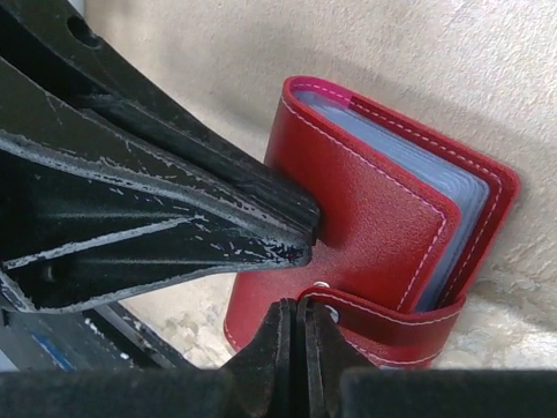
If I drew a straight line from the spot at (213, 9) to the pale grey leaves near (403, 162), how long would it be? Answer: 10.1 cm
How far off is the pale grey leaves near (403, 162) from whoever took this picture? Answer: 13.5 cm
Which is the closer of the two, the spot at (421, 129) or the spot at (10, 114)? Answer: The spot at (10, 114)
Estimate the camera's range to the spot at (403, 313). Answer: 14.1 cm
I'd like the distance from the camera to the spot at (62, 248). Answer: 13.2 cm
